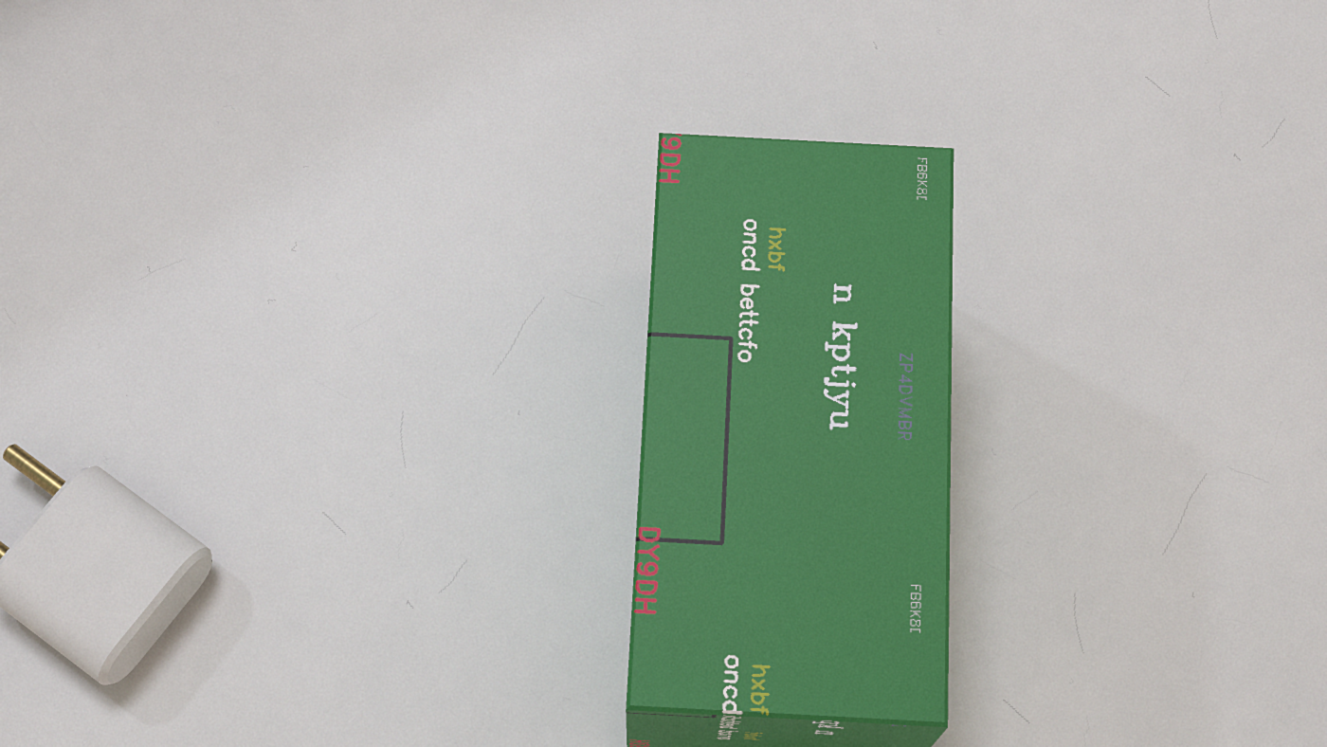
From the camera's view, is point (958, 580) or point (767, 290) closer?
point (767, 290)

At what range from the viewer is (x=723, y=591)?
40.8 centimetres

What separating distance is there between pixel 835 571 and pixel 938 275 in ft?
0.21

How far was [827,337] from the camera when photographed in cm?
42.5

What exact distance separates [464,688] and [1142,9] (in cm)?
23.5

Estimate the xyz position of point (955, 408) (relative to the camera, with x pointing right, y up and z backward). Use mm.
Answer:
(68, -8, -501)

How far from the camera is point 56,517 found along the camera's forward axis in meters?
0.47

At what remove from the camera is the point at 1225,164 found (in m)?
0.52

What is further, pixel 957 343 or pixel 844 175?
pixel 957 343

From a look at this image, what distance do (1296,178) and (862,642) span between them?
0.19 metres

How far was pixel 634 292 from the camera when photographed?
0.51 meters

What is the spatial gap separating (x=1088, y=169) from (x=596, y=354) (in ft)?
0.42

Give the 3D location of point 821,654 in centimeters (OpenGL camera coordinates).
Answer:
(3.0, -5.3, -40.5)

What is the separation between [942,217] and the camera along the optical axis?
1.421 feet

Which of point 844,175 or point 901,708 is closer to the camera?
point 901,708

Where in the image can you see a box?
(794, 447)

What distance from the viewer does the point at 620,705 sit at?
0.48 meters

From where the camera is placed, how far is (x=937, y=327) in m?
0.43
